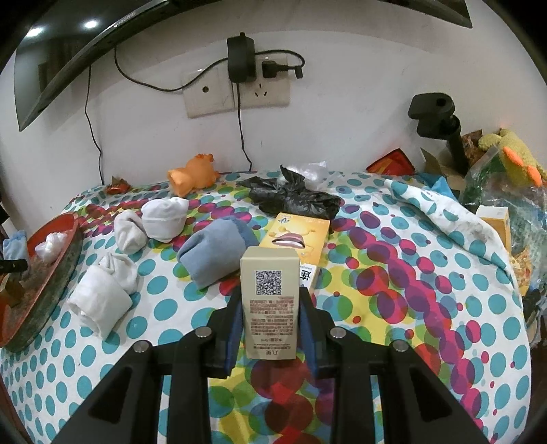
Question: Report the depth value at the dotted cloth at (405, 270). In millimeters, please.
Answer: Around 168mm.

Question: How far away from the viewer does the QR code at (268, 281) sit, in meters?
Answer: Around 0.10m.

